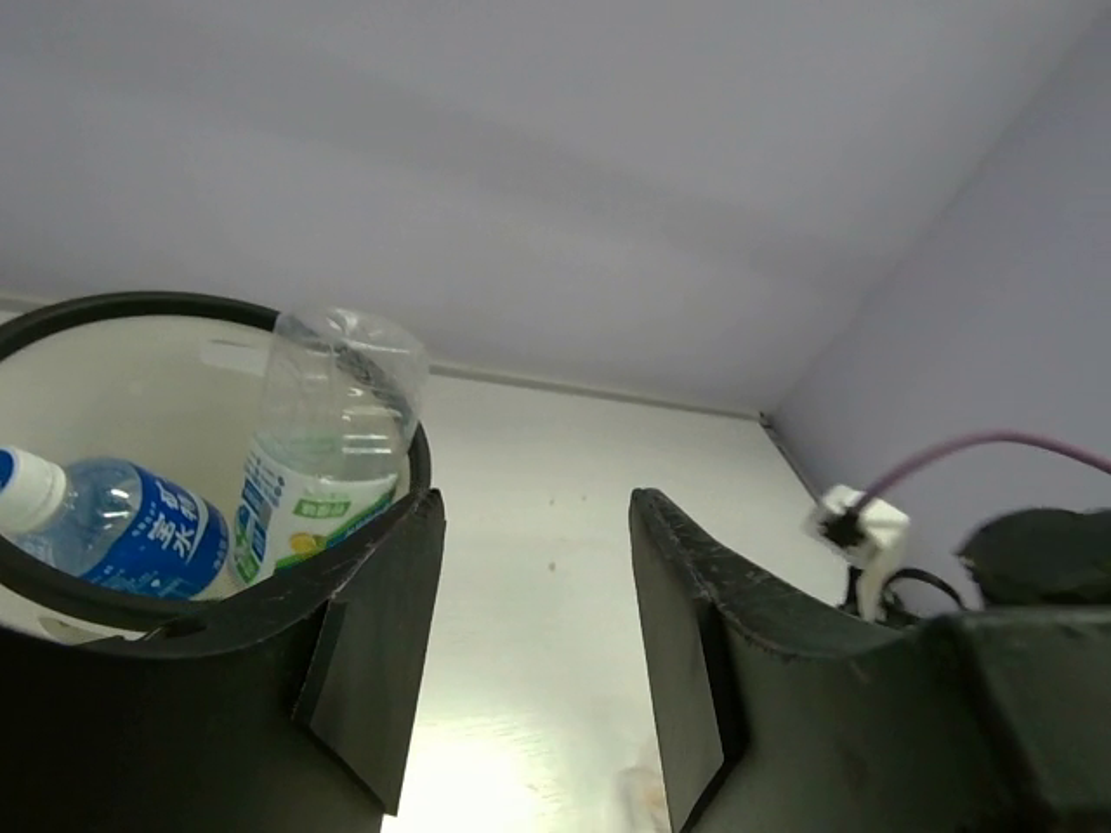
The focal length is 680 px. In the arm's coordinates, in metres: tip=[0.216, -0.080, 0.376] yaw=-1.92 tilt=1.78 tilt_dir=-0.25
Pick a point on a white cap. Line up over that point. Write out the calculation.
White cap: at (32, 481)
Spot straight below the gripper: below the picture
Offset right in the picture ≈ -0.154 m
Offset up in the picture ≈ 0.090 m
Picture right, in the arm's axes = (cos(yaw), sin(yaw)) = (cos(-1.92), sin(-1.92)) = (-0.342, -0.940)
Picture up, in the arm's axes = (-sin(yaw), cos(yaw)) = (0.940, -0.342)
Move = offset right × picture right + offset up × picture up = -0.154 × (-0.342, -0.940) + 0.090 × (0.940, -0.342) = (0.137, 0.114) m
Goal = tip + move = (0.216, -0.080) + (0.137, 0.114) = (0.353, 0.034) m
Length of the move = √(0.137² + 0.114²) = 0.178 m
Lined up already (within 0.02 m)? 0.178 ≥ 0.02, so no
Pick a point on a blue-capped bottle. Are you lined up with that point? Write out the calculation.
Blue-capped bottle: at (98, 519)
Spot straight below the gripper: below the picture
Offset right in the picture ≈ -0.133 m
Offset up in the picture ≈ 0.100 m
Picture right, in the arm's axes = (cos(yaw), sin(yaw)) = (cos(-1.92), sin(-1.92)) = (-0.342, -0.940)
Picture up, in the arm's axes = (-sin(yaw), cos(yaw)) = (0.940, -0.342)
Move = offset right × picture right + offset up × picture up = -0.133 × (-0.342, -0.940) + 0.100 × (0.940, -0.342) = (0.139, 0.091) m
Goal = tip + move = (0.216, -0.080) + (0.139, 0.091) = (0.355, 0.011) m
Length of the move = √(0.139² + 0.091²) = 0.166 m
Lined up (within 0.02 m)? 0.166 ≥ 0.02, so no
